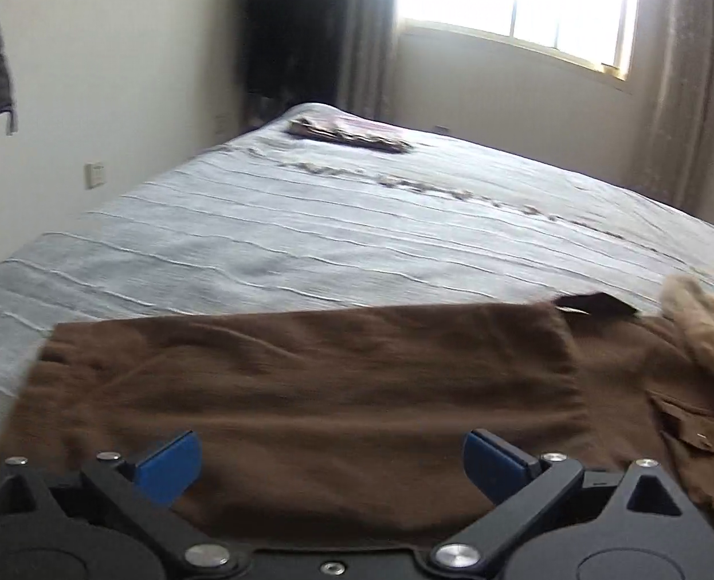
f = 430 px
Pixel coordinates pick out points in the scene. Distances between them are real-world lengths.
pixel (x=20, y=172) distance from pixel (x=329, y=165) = 34.8 inches.
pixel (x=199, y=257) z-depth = 17.4 inches.
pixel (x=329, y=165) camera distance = 33.0 inches.
